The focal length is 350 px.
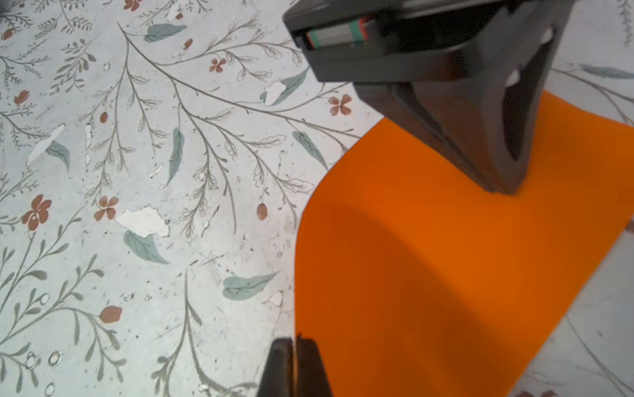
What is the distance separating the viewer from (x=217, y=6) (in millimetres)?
237

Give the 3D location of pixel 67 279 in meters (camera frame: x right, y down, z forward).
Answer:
(-0.129, 0.038, 0.179)

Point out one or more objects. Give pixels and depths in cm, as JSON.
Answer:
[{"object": "floral table", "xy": [121, 234], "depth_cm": 18.3}]

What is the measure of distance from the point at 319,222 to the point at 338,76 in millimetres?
67

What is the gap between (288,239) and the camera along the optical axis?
16.9cm

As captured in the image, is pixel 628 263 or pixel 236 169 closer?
pixel 628 263

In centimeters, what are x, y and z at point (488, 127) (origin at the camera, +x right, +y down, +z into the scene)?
(5.2, -2.1, 10.8)

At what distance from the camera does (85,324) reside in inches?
6.66

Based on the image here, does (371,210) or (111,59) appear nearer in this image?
(371,210)

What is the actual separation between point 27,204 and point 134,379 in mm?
123

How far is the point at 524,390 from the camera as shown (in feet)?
0.448

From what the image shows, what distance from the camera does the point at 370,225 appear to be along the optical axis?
0.164 m

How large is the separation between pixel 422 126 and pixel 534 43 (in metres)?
0.040

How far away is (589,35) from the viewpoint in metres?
0.182

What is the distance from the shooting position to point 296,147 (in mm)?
186

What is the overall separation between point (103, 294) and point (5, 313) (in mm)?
55

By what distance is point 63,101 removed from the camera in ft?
0.743

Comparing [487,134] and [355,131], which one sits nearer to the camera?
[487,134]
